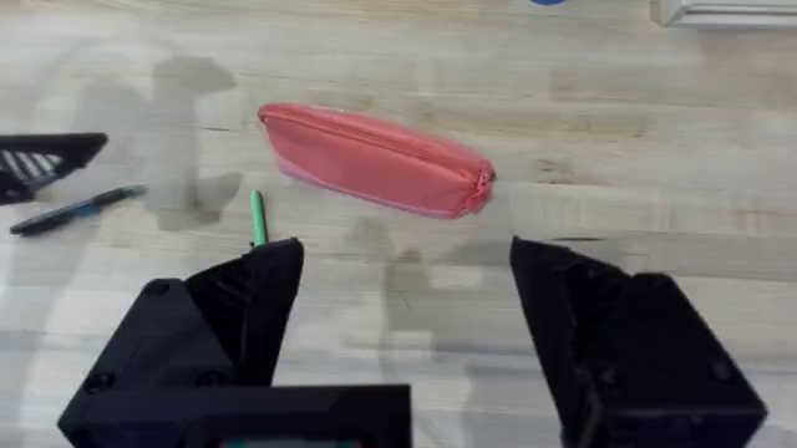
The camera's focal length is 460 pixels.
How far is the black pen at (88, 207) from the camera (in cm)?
49.3
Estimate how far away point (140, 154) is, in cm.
50.1
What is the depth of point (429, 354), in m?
0.466
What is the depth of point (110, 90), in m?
0.512
